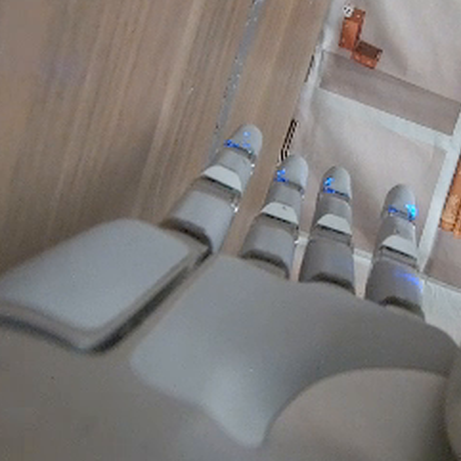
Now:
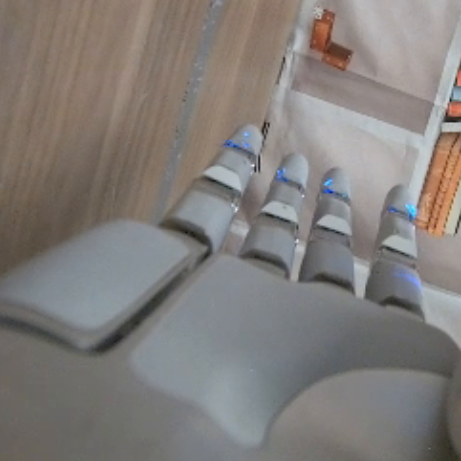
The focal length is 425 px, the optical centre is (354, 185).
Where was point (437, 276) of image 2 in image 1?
[460, 279]
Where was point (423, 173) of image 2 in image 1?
[450, 174]
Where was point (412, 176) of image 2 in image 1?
[439, 178]
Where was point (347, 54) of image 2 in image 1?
[376, 53]
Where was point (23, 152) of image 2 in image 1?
[84, 144]
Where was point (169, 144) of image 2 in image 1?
[209, 139]
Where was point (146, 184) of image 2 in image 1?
[187, 179]
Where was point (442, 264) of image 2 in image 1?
out of view
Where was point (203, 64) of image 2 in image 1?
[243, 60]
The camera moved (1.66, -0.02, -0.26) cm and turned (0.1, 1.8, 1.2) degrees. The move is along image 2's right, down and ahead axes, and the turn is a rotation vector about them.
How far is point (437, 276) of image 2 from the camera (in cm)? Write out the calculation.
In image 1: (460, 279)
Lens distortion: small, but non-square pixels can throw off triangulation
Depth ≈ 60.5 cm
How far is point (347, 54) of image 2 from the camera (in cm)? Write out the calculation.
In image 1: (376, 53)
Lens distortion: small, but non-square pixels can throw off triangulation
Depth ≈ 54.5 cm
